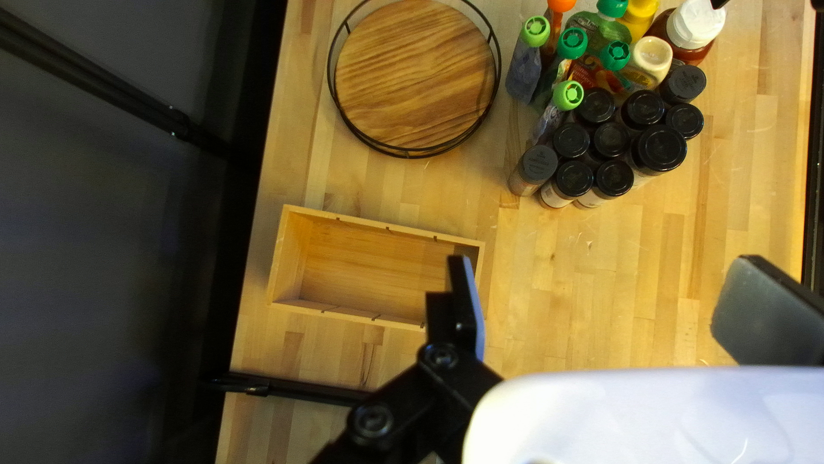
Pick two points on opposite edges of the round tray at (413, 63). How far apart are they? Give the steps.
Actual size ≈ 24.9 cm
Opposite edges: (327, 79), (499, 79)
Apparent size = 499 - 327 = 172 px
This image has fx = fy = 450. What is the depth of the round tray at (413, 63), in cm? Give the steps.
Depth = focal length · actual size / apparent size = 450 · 24.9 / 172 = 65.1 cm
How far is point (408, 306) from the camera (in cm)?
63.0
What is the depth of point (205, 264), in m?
0.81
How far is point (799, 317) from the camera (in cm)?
11.8
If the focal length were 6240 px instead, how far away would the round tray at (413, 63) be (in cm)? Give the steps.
Depth = focal length · actual size / apparent size = 6240 · 24.9 / 172 = 903.3 cm
